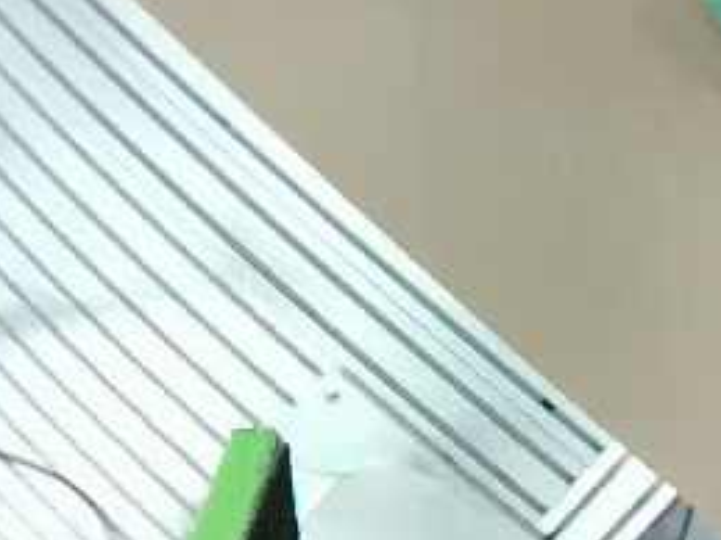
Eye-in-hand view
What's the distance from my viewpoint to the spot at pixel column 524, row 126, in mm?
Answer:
Its depth is about 529 mm.
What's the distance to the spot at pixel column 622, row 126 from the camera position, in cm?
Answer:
It's about 51.7 cm away.
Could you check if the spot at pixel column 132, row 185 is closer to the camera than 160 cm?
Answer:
Yes
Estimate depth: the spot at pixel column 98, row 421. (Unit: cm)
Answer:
I'd say 75.9 cm.
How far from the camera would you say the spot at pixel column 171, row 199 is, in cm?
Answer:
Approximately 72.6 cm.
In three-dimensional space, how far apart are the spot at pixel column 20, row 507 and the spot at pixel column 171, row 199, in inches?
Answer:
They're about 11.4 in apart.
